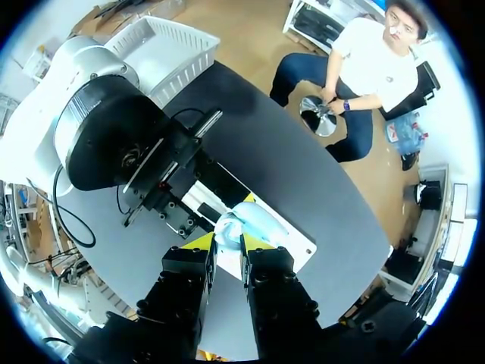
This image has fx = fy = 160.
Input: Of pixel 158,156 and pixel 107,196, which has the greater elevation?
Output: It's pixel 158,156.
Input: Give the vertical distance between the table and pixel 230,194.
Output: Its height is 187 mm.
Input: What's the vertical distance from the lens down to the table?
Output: The camera is at 311 mm.
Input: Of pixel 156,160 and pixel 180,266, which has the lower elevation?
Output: Pixel 156,160 is lower.
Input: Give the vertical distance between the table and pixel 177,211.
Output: It's 187 mm up.
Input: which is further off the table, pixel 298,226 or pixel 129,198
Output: It's pixel 129,198.
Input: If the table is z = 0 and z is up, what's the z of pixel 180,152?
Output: Its height is 199 mm.
